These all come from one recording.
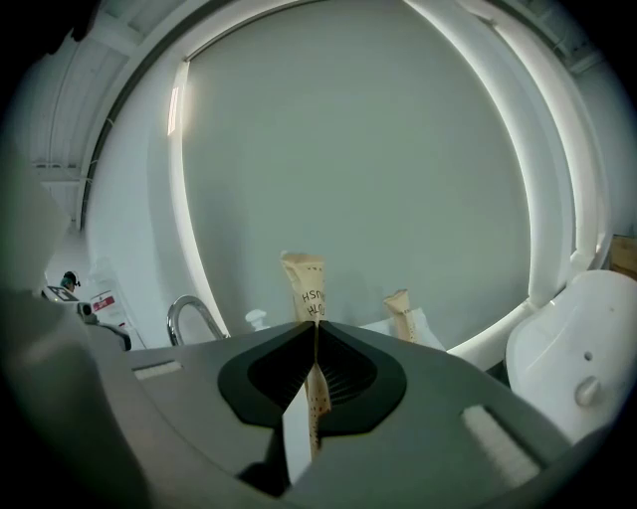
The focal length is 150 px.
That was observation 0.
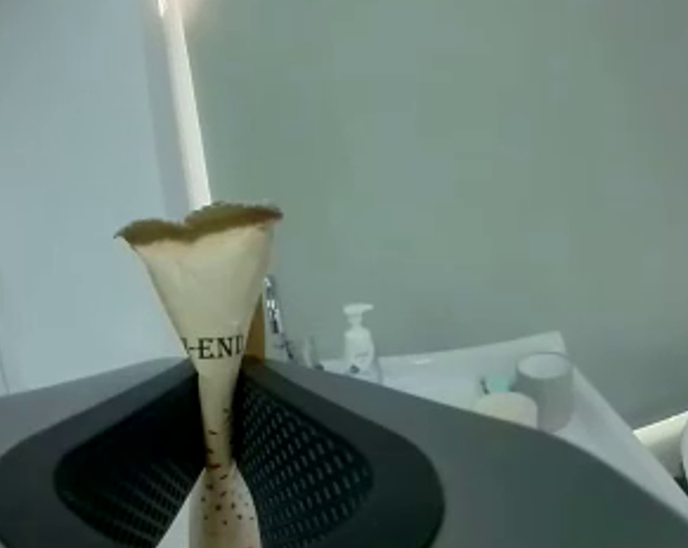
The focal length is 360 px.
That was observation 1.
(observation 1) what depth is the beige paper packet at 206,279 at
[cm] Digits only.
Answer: 9.5
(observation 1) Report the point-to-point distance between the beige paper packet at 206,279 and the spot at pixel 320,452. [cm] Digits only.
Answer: 5.4
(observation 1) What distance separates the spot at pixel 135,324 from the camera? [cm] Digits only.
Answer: 81.2
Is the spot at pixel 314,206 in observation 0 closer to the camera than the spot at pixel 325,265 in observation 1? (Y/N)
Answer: Y
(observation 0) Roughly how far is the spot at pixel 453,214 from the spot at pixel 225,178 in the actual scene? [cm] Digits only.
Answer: 81.6
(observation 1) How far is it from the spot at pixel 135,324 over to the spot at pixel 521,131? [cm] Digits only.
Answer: 101.1
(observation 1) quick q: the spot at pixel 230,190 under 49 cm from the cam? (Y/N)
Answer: N
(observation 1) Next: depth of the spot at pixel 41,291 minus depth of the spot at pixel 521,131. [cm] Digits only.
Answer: 12.1
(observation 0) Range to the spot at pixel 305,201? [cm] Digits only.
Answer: 45.4
